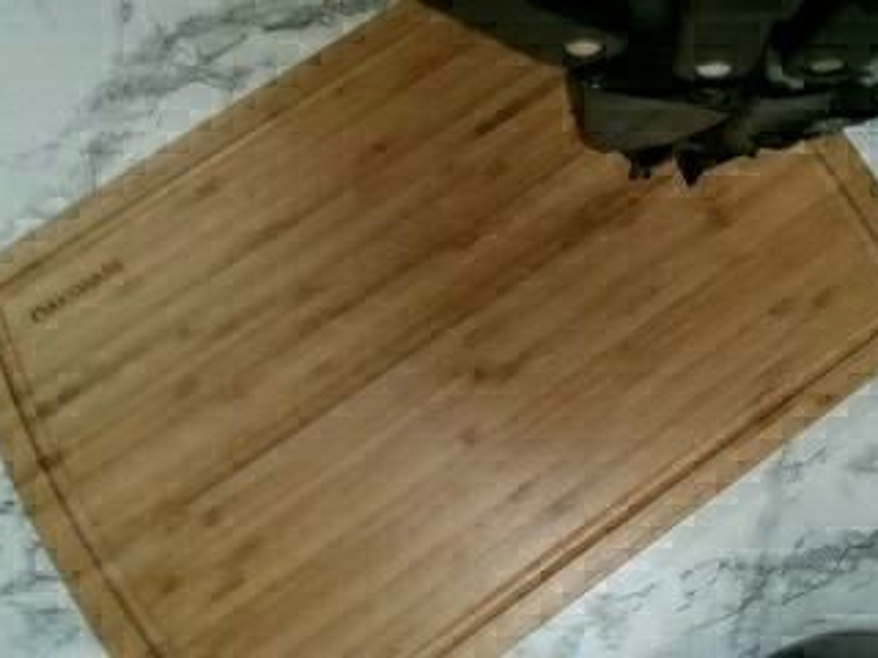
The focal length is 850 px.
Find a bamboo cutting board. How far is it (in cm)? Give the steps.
Position in the image: (388, 357)
Opposite edges: (280, 83), (595, 578)
Size in the image = sqrt((595 - 280)**2 + (578 - 83)**2) = 587 px
Actual size ~ 29.0 cm
Distance from the camera = focal length * actual size / size in the image = 850 * 29.0 / 587 = 42.0 cm
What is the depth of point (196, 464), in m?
0.394
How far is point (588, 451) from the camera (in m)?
0.396
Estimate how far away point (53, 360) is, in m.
0.407
